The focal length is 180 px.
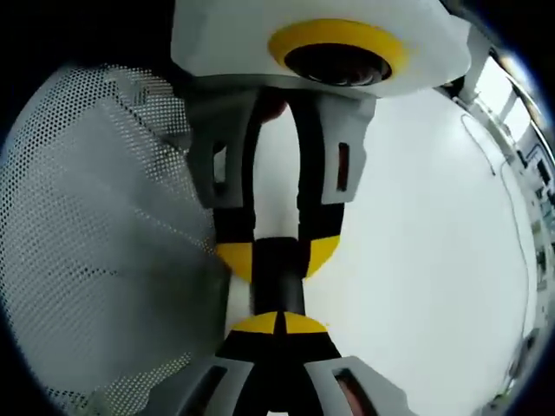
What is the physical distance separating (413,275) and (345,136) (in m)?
0.148

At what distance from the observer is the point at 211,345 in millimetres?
116

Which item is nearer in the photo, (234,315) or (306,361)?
(306,361)

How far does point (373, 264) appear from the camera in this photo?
143 mm

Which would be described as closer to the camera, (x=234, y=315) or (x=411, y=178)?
(x=234, y=315)

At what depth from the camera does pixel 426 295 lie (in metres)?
0.128

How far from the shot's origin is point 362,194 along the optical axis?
0.170 meters

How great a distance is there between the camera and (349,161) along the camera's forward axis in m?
0.082

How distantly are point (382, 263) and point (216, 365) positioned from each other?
0.495 feet

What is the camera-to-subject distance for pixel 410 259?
0.471 feet

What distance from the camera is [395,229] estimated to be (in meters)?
0.156

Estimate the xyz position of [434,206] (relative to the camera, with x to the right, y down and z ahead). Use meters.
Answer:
(0.196, -0.022, 0.166)

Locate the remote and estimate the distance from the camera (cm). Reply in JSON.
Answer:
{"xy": [278, 278], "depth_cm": 12.0}

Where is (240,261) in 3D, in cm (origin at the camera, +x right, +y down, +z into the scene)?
(-2.2, 2.2, 10.6)

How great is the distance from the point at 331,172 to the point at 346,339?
0.417ft

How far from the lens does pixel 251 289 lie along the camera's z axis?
0.137 meters

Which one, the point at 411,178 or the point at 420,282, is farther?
the point at 411,178

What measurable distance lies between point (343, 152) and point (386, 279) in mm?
120
